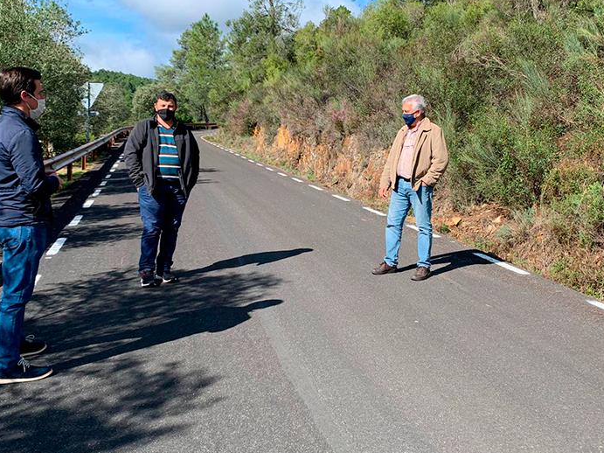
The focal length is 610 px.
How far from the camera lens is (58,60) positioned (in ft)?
70.2

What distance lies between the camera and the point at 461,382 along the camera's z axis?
4.21 meters

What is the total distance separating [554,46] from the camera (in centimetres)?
1040

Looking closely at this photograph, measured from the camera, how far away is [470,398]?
3964mm

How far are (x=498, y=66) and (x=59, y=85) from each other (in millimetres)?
16390

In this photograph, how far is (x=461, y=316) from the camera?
5.71 meters

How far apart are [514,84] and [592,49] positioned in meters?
2.50

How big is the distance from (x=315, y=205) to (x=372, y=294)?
6.91 m

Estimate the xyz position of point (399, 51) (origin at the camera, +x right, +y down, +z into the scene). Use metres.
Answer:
(2.62, -4.72, 16.45)

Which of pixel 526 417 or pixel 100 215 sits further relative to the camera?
pixel 100 215

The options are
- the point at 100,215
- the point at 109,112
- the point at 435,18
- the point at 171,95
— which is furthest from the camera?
the point at 109,112

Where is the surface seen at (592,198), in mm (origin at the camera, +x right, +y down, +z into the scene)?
(3484, -340, 7212)

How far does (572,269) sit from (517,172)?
8.78 ft

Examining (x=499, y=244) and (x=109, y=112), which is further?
(x=109, y=112)

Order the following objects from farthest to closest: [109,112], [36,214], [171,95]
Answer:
[109,112]
[171,95]
[36,214]

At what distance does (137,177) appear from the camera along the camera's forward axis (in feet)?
22.3

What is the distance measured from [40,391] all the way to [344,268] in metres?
4.16

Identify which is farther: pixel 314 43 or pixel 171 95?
pixel 314 43

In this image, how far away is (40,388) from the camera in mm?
4106

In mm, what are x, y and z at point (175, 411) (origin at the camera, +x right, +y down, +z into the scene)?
(-792, 1157, 3787)

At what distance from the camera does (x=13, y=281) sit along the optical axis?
4.25 m

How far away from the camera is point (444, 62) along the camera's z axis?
12.8m

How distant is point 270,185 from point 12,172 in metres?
12.8
